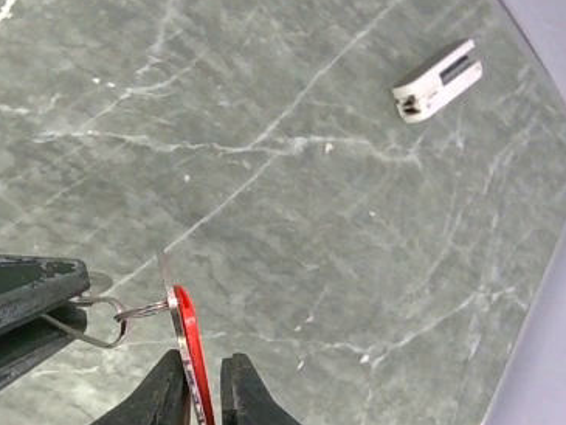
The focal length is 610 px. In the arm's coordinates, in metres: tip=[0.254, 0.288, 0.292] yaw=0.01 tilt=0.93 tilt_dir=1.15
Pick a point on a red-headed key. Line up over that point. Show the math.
Red-headed key: pixel (193, 348)
Where the gripper would land: (8, 287)
Offset right in the picture ~ -0.016 m, after correcting for the viewing angle (in raw pixels, the point is right of the landing spot)
Offset up in the picture ~ 0.005 m, after correcting for the viewing angle (in raw pixels, the point is below the landing spot)
Picture right, in the arm's axes = (cos(yaw), sin(yaw)) = (cos(0.01), sin(0.01)) = (1.000, 0.010)
Picture up, in the arm's axes = (-sin(yaw), cos(yaw)) = (-0.010, 1.000)
Move = offset right * picture right + offset up * picture up = -0.016 * (1.000, 0.010) + 0.005 * (-0.010, 1.000) = (-0.016, 0.005) m
Target = tip + move = (0.254, 0.288) + (-0.016, 0.005) = (0.238, 0.293) m
Length of the move = sqrt((-0.016)**2 + 0.005**2) = 0.017 m
Lined up before the move (within 0.02 m)? 0.017 < 0.02, so yes
